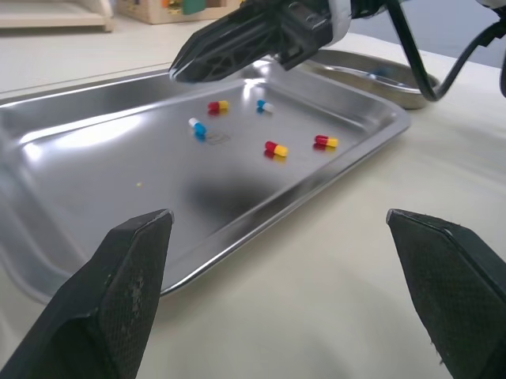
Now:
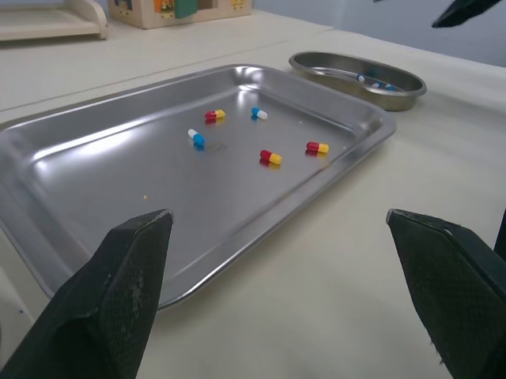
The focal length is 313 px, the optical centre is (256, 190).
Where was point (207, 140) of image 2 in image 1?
[209, 129]
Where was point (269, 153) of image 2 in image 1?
[274, 145]
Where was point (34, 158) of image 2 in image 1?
[23, 140]
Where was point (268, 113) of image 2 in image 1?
[275, 106]
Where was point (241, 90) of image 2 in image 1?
[247, 83]
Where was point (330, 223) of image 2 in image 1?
[340, 219]
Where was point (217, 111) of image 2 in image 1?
[220, 102]
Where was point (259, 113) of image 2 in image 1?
[265, 105]
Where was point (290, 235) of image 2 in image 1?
[295, 229]
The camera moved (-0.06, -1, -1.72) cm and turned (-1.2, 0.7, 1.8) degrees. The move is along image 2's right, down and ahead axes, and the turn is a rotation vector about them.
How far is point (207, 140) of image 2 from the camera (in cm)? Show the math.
Same point in image 1: (209, 129)
Lens distortion: small
Corrected for the turn = (209, 129) rotated by (1.2, -0.7, -1.8) degrees = (203, 124)
Disparity in y = 124 − 140 = -16 px
Pixels from centre = 124 − 190 = -66 px
Depth = (focal length × move down − pixels from centre × move ahead) / disparity = (313 × (-1) − (-66) × (-1.72)) / (-16) = (-313 − 113.52) / (-16) = -426.52 / (-16) = 26.7 cm
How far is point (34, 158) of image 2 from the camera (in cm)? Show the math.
Same point in image 1: (23, 140)
Lens distortion: too large to triangulate
Estimated depth ≈ 22.9 cm
